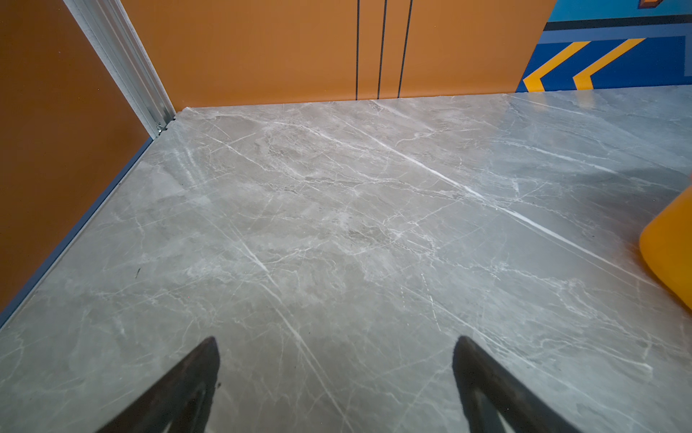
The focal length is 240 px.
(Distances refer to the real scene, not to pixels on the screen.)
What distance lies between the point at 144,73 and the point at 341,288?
0.439 metres

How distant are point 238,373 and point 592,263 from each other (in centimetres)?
27.3

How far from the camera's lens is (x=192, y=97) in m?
0.414

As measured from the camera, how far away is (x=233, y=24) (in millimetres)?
348

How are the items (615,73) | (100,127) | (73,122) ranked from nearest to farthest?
1. (73,122)
2. (100,127)
3. (615,73)

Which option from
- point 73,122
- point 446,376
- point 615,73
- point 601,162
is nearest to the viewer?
point 446,376

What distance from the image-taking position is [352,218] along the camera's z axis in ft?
0.763

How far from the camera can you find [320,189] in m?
0.260

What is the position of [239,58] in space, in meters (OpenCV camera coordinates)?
(-0.154, -0.223, 0.377)

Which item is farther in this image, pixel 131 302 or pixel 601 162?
pixel 601 162

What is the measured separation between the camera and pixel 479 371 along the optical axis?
0.264 ft

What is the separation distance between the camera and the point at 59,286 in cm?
19.6

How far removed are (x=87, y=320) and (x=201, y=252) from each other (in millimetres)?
84

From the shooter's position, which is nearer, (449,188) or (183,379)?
(183,379)

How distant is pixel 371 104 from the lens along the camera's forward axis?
1.251 ft

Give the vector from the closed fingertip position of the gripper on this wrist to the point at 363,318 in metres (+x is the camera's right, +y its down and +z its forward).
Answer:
(0.018, 0.019, 0.078)

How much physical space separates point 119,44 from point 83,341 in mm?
374

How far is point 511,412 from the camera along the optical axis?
0.067 metres

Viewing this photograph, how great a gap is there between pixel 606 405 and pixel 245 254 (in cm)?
25.1

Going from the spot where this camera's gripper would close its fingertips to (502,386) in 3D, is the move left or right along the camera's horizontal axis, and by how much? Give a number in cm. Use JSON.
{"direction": "right", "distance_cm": 4.9}

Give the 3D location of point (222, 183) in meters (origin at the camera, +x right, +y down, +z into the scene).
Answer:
(-0.131, -0.031, 0.274)

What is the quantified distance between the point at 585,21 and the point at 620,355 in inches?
17.47

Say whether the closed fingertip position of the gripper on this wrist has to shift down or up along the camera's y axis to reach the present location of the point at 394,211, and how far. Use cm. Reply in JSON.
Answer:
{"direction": "up", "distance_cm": 5.2}

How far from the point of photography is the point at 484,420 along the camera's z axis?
8.1 centimetres

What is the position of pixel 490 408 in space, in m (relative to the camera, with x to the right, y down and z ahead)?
(0.051, 0.062, 0.082)

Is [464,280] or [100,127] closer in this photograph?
[464,280]

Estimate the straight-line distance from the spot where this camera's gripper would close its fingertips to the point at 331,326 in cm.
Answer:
7.9
